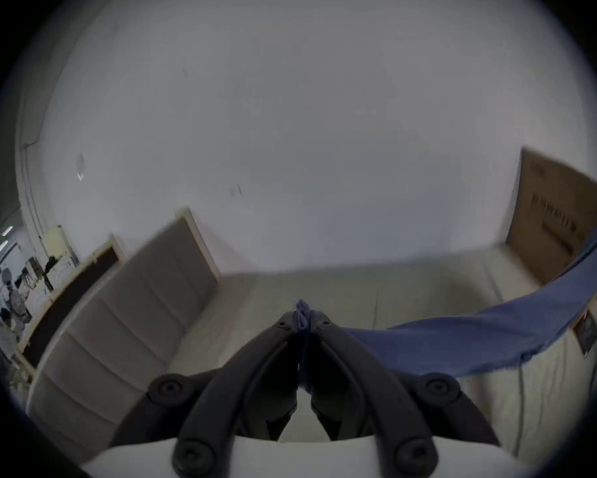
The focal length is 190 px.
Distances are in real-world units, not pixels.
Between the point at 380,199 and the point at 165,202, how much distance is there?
0.912 meters

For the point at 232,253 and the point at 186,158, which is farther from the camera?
the point at 232,253

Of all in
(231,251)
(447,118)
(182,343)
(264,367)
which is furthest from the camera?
(231,251)

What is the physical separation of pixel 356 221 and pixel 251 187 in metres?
0.395

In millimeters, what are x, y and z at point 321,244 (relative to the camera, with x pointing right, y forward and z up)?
(86, 715, -20)

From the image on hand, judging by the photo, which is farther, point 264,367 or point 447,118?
point 447,118

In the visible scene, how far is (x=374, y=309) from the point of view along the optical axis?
1.715 ft

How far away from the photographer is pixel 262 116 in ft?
1.650

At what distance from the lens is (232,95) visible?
0.471 m

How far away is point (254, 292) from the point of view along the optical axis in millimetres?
716

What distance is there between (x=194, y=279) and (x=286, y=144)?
635 mm

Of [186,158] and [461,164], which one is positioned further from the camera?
[186,158]

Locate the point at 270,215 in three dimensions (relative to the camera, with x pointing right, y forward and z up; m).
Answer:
(-0.105, 0.684, 0.087)

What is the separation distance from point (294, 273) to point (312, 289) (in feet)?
0.433

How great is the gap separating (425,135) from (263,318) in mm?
811

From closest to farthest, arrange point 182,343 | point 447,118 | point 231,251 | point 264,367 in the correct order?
point 264,367, point 447,118, point 182,343, point 231,251

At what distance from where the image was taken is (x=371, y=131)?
1.577 ft

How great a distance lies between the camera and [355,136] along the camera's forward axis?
497mm

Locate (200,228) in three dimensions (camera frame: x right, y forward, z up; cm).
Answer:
(-43.5, 76.4, 4.6)

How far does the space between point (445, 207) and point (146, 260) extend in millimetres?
1074

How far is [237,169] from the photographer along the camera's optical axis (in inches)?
23.89

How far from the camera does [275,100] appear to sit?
1.545 ft

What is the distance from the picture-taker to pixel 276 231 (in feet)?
2.351
